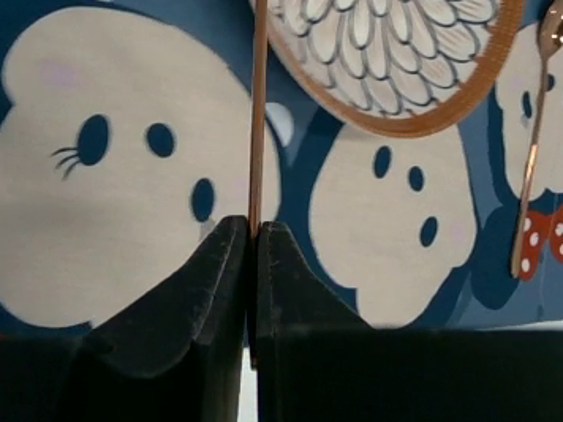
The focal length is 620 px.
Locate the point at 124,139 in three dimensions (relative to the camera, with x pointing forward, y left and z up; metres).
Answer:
(0.236, 0.061, 0.028)

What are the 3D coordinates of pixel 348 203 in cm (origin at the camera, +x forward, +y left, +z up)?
(32.0, -3.5, 0.4)

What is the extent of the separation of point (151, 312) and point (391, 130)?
0.713ft

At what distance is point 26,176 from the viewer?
21.6cm

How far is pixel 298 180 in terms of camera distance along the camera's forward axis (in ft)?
0.974

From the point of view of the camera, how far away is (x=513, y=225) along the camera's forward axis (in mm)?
429

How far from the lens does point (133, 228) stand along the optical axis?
245 millimetres

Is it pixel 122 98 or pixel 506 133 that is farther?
pixel 506 133

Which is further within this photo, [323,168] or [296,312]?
[323,168]

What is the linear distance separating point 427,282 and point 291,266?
0.899 ft

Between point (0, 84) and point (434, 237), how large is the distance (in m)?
0.254

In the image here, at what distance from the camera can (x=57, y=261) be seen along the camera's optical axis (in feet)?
0.747

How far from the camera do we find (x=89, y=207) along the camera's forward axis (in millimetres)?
232

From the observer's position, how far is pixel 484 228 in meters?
0.405

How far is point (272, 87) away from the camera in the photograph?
27.9cm

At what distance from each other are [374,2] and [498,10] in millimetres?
84

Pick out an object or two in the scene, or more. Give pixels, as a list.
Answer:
- thin copper utensil (260, 10)

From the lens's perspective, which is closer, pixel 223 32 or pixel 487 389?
pixel 487 389
